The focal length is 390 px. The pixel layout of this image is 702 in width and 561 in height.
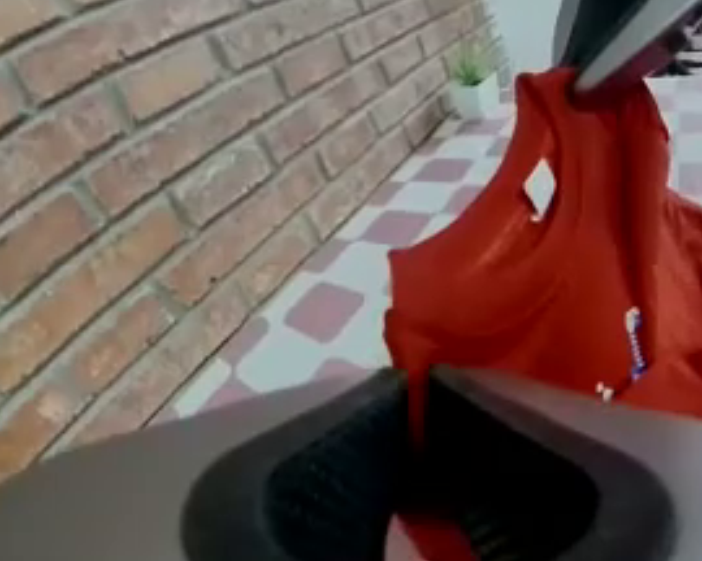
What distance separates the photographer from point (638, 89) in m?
0.177

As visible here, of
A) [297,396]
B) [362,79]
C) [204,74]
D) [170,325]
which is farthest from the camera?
[362,79]

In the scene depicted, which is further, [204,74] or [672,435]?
[204,74]

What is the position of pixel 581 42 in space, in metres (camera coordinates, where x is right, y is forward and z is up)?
(0.145, 0.190, 0.145)

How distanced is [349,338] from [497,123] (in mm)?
446

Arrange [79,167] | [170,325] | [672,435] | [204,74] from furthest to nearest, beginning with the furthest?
[170,325], [204,74], [79,167], [672,435]

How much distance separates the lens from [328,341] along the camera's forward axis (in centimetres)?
39.8

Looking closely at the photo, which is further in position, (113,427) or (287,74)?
(287,74)

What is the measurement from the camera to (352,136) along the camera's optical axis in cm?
52.5

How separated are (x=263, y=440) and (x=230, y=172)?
1.253 feet

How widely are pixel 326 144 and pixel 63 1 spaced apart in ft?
1.102

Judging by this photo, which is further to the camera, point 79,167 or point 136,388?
point 136,388

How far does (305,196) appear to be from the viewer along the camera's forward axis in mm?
492

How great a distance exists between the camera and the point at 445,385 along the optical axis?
10.3cm

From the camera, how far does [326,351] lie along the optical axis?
38.9cm

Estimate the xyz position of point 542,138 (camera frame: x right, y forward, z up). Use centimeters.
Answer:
(8.7, 15.8, 6.2)

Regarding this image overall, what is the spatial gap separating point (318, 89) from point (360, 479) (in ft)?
1.557

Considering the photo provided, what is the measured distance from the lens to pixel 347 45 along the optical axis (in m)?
0.478

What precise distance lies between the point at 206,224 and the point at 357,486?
1.202 feet

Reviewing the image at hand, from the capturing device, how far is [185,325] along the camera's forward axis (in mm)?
417

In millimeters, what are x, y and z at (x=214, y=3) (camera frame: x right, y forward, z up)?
(-156, 344, 282)

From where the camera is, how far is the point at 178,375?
0.422m

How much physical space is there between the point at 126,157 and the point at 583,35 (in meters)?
0.390
